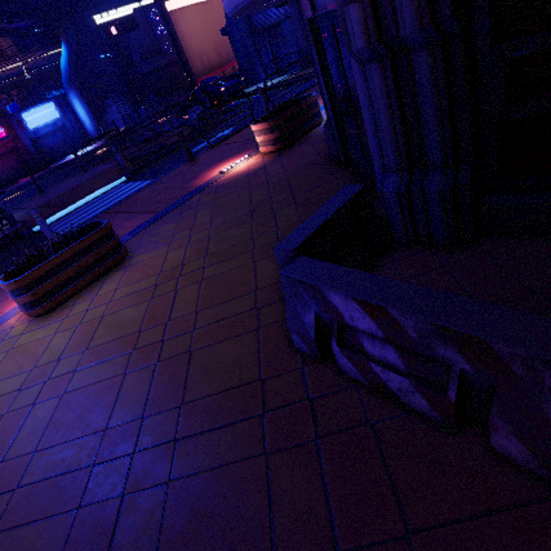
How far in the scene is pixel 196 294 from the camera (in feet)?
20.1

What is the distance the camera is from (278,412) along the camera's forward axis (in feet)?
11.9

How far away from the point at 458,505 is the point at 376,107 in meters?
3.92

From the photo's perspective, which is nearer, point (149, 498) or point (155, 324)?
point (149, 498)

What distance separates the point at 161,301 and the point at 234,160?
7412mm

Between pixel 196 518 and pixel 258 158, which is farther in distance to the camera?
pixel 258 158

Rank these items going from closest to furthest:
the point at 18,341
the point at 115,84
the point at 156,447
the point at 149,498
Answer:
1. the point at 149,498
2. the point at 156,447
3. the point at 18,341
4. the point at 115,84

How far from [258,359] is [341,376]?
3.27 ft

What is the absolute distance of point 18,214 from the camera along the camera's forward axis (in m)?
19.3

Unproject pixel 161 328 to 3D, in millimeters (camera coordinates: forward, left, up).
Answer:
(5650, 1573, -752)

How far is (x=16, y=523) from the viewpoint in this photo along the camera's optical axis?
140 inches

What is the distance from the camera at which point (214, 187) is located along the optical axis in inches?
428

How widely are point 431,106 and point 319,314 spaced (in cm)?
240

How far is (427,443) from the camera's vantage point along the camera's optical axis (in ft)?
9.49

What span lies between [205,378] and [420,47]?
12.7ft

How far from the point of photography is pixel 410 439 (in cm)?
296

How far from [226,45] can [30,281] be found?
5144 cm

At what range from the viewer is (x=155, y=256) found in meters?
8.16

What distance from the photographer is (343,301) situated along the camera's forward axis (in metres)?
3.35

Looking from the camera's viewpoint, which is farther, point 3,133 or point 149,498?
point 3,133

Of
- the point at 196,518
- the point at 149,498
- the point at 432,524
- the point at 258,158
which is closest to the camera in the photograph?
the point at 432,524

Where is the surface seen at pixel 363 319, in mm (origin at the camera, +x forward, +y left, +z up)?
(3280, -698, -363)

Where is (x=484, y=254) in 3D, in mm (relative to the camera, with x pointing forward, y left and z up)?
(4544, -2268, 204)
